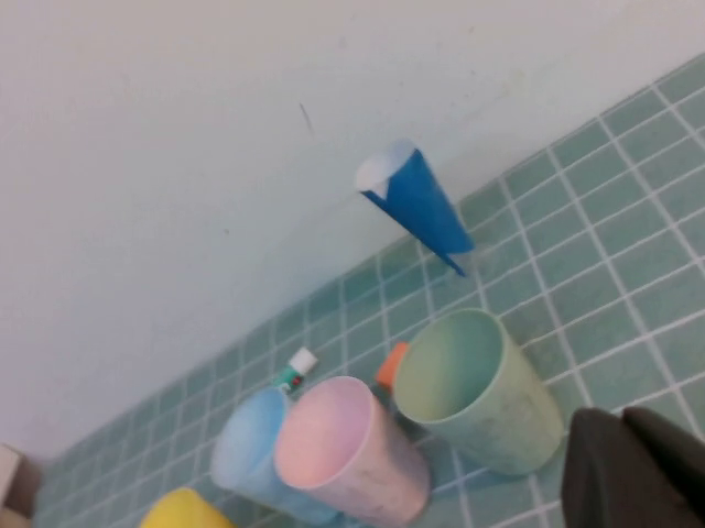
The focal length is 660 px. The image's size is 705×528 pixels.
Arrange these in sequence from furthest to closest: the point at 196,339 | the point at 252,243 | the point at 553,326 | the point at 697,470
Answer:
the point at 196,339, the point at 252,243, the point at 553,326, the point at 697,470

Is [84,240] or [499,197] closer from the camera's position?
[499,197]

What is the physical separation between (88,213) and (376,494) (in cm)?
40.0

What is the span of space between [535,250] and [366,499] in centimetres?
23.1

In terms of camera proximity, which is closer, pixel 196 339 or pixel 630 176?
pixel 630 176

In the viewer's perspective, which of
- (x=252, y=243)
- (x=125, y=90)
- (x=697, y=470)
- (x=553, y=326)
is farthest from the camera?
(x=252, y=243)

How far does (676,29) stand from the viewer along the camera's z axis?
52.2 centimetres

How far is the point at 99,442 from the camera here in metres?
0.80

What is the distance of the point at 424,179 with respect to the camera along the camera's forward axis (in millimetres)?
480

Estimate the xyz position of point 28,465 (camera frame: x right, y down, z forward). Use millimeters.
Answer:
(-415, 254, 881)

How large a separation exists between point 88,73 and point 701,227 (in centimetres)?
46.9

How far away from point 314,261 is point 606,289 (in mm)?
302

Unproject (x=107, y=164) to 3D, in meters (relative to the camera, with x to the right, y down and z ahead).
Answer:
(-0.212, -0.098, 0.599)

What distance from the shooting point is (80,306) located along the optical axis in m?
0.71

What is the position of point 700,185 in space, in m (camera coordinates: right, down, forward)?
(0.237, -0.059, 0.447)

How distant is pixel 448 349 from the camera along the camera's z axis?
16.19 inches

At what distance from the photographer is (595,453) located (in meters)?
0.10

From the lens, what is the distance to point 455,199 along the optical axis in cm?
61.6

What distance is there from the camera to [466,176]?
0.60m

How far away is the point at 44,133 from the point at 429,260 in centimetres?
35.2

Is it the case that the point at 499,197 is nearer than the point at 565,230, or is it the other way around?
the point at 565,230

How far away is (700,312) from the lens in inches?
15.27

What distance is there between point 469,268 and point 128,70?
320 millimetres
